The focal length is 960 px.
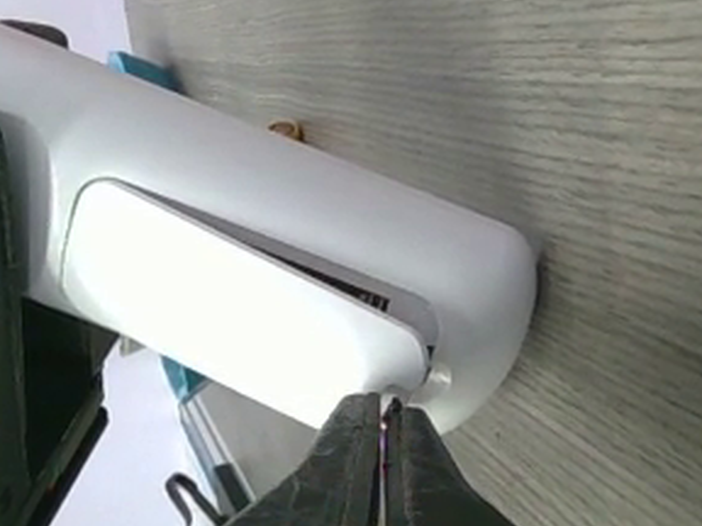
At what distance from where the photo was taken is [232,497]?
55.8cm

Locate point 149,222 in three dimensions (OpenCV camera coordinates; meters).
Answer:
(-0.030, -0.006, 0.145)

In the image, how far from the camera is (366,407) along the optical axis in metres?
0.14

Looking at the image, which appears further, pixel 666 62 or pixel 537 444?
pixel 537 444

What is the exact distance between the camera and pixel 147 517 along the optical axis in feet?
2.60

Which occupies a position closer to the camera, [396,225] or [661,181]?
[661,181]

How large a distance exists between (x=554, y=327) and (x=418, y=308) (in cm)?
2.7

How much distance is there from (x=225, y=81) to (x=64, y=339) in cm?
19.5

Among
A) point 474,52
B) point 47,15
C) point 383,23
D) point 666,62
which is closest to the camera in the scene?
point 666,62

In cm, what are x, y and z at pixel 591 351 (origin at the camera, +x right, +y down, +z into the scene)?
(3.8, 1.4, 14.9)

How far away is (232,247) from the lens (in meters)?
0.14

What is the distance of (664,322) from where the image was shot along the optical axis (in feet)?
0.42

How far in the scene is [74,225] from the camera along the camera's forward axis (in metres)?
0.15

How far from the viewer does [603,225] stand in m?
0.14

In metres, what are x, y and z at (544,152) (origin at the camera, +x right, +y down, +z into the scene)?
(0.031, -0.017, 0.151)

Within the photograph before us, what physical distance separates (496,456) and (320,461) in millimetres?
87

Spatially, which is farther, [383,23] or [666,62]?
[383,23]

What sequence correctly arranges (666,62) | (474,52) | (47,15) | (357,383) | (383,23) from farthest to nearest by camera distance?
(47,15), (383,23), (474,52), (357,383), (666,62)

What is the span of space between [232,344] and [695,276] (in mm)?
70

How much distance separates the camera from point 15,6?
26.29 inches

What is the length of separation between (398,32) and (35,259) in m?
0.09

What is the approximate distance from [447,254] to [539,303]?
24 mm

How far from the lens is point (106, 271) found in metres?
0.15
